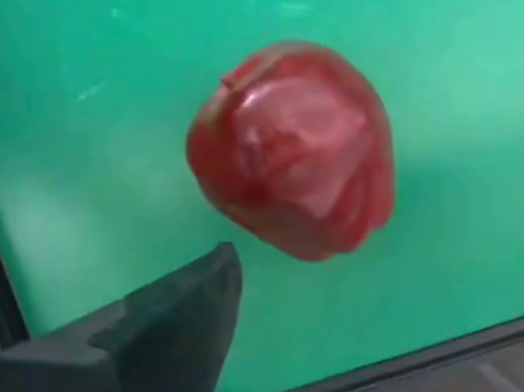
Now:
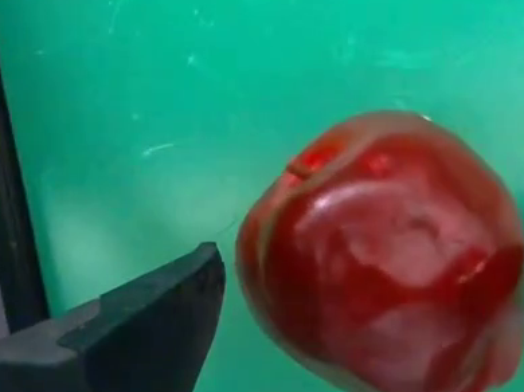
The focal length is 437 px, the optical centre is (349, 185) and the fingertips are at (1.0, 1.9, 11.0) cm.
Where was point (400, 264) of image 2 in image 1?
[307, 131]
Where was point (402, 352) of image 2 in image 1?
[314, 192]
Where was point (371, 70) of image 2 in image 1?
[271, 20]
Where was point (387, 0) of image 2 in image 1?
out of view
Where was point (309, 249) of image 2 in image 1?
[245, 126]
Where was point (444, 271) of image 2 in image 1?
[336, 135]
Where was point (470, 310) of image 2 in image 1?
[354, 160]
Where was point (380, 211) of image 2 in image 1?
[291, 97]
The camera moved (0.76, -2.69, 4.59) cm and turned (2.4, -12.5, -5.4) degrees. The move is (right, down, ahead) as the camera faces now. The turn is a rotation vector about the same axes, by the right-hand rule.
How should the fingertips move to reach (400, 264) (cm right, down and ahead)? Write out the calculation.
In image 1: (307, 131)
Lens distortion: small
Without the rotation = (307, 131) rotated by (-2.4, 12.5, 5.4) degrees = (407, 150)
Disparity in y = 150 − 264 = -114 px
Pixels from centre = 150 − 185 = -35 px
Depth = (focal length × move down − pixels from centre × move ahead) / disparity = (437 × (-2.69) − (-35) × 4.59) / (-114) = (-1175.53 − (-160.65)) / (-114) = -1014.88 / (-114) = 8.9 cm
Right of the camera = (x − centre x) × depth / focal length = (400 − 349) × 8.9 / 437 = 1.0 cm
Down from the camera = (y − centre y) × depth / focal length = (264 − 185) × 8.9 / 437 = 1.6 cm
Offset = (right, down, depth) − fingertips = (1.0, 1.6, 8.9) − (1.0, 1.9, 11.0) = (0.0, -0.3, -2.1) cm
Between the fingers? yes
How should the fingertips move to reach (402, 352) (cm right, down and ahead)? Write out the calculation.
In image 1: (314, 192)
Lens distortion: small
Without the rotation = (314, 192) rotated by (-2.4, 12.5, 5.4) degrees = (408, 212)
Disparity in y = 212 − 352 = -140 px
Pixels from centre = 212 − 185 = 27 px
Depth = (focal length × move down − pixels from centre × move ahead) / disparity = (437 × (-2.69) − 27 × 4.59) / (-140) = (-1175.53 − 123.93) / (-140) = -1299.46 / (-140) = 9.3 cm
Right of the camera = (x − centre x) × depth / focal length = (402 − 349) × 9.3 / 437 = 1.1 cm
Down from the camera = (y − centre y) × depth / focal length = (352 − 185) × 9.3 / 437 = 3.6 cm
Offset = (right, down, depth) − fingertips = (1.1, 3.6, 9.3) − (1.0, 1.9, 11.0) = (0.1, 1.7, -1.7) cm
Between the fingers? maybe
